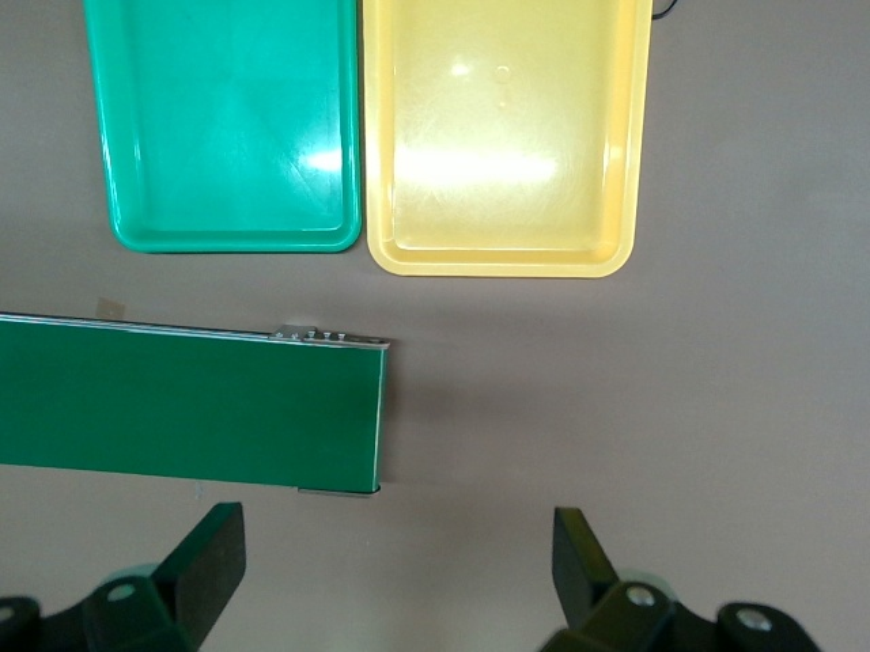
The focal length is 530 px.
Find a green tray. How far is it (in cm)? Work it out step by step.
Pixel: (227, 105)
Edges: (99, 126), (357, 124)
Size in the image = sqrt((357 - 99)**2 + (126 - 124)**2) = 258 px
Physical size ~ 25.1 cm
Distance from the camera = focal length * physical size / size in the image = 530 * 25.1 / 258 = 51.6 cm
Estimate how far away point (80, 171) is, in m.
0.539
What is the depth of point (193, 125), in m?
0.529
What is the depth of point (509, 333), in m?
0.568
